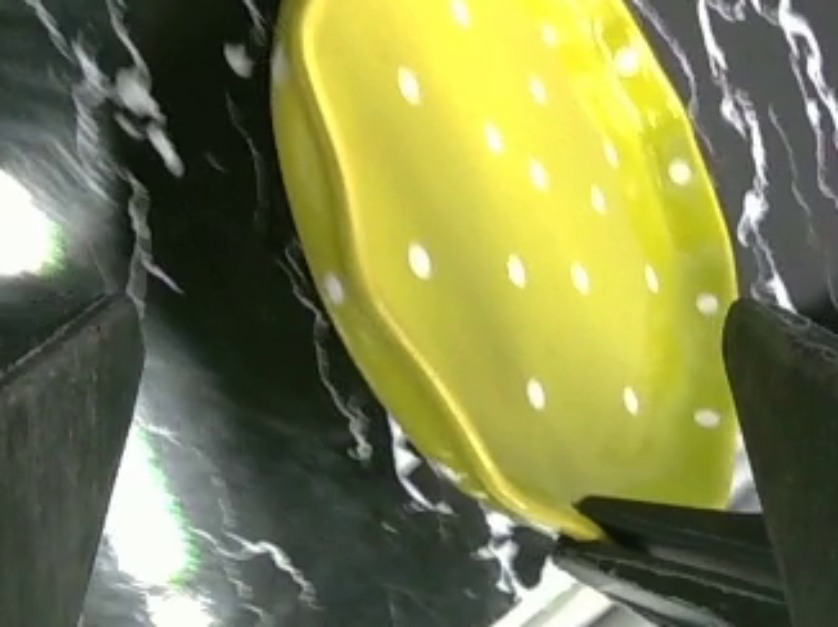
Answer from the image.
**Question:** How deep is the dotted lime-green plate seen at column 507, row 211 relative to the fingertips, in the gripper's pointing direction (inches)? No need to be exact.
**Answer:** 3

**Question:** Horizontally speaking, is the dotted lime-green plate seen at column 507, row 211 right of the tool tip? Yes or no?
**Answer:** yes

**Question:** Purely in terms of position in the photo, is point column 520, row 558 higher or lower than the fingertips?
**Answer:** lower

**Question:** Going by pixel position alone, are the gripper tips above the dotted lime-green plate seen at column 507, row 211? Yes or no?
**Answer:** no

